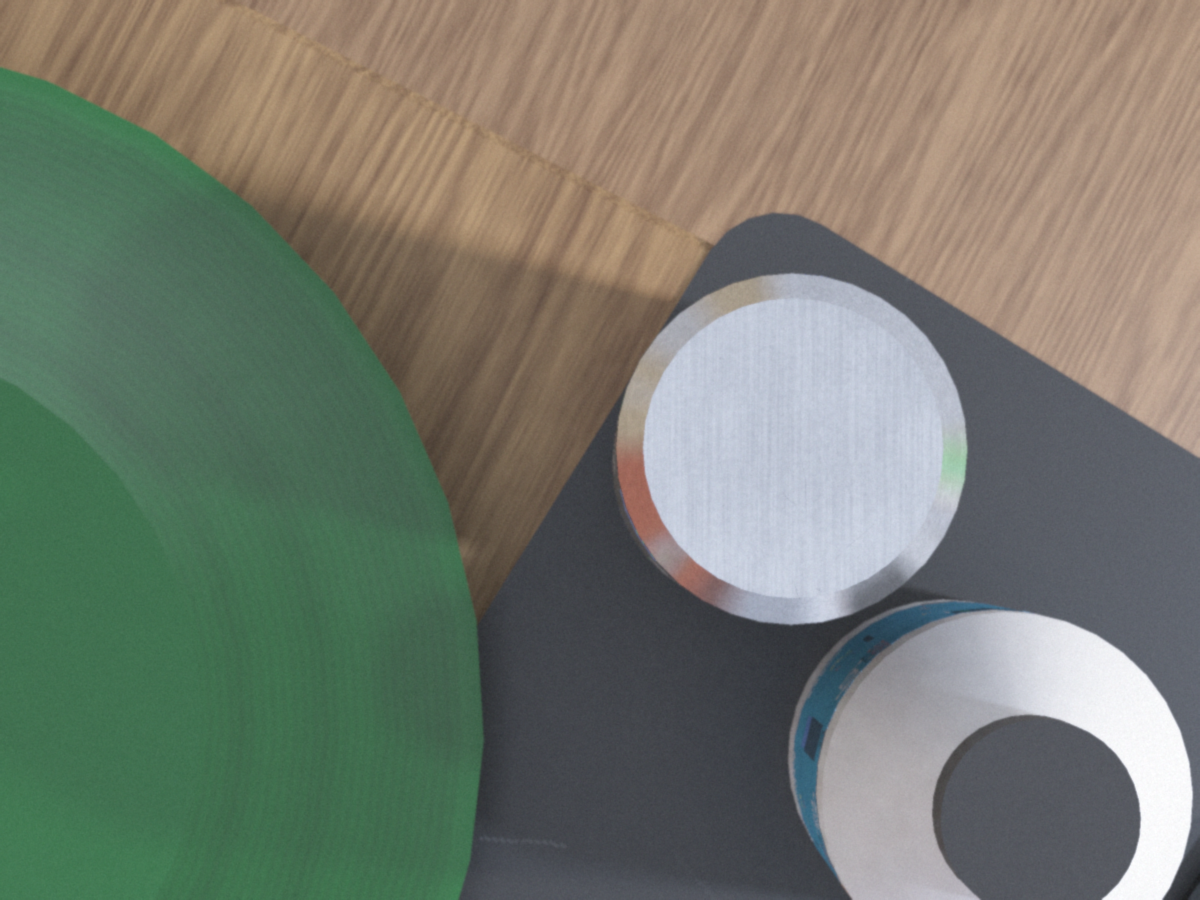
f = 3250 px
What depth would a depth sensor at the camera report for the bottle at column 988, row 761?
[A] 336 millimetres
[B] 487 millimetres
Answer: B
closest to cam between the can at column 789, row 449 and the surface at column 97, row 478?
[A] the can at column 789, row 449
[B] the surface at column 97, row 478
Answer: A
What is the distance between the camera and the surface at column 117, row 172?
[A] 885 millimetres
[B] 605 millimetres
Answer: B
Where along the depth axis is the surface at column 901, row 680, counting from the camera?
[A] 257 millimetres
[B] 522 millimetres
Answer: B
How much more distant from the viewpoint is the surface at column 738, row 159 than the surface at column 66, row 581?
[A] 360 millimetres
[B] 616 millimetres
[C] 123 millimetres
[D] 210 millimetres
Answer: B
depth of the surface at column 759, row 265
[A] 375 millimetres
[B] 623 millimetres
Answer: B
